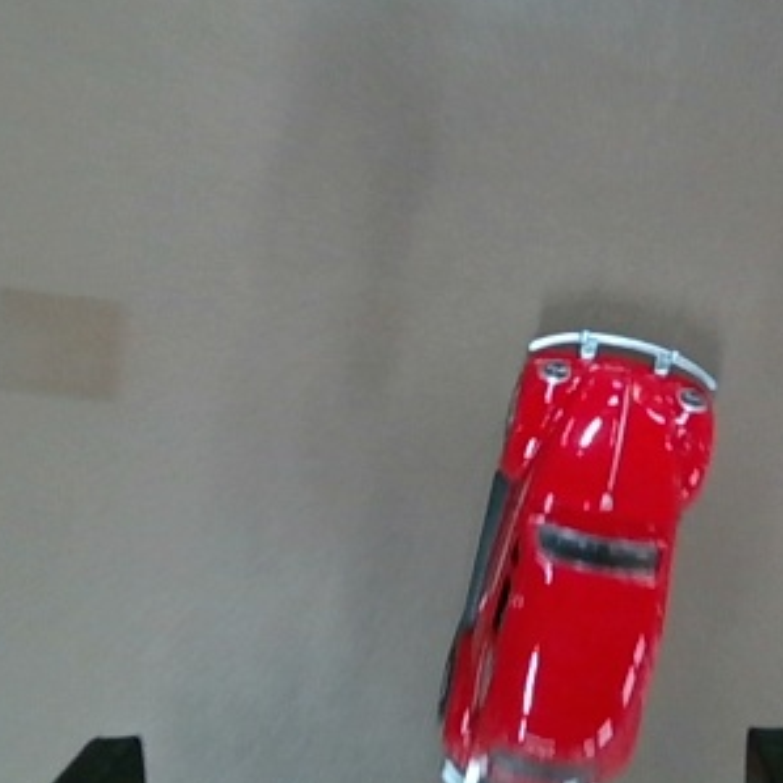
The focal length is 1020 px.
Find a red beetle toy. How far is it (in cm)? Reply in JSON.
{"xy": [574, 574], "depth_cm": 20.7}
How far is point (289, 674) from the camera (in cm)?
24.3
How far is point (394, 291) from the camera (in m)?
0.228
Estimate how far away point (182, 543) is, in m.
0.236
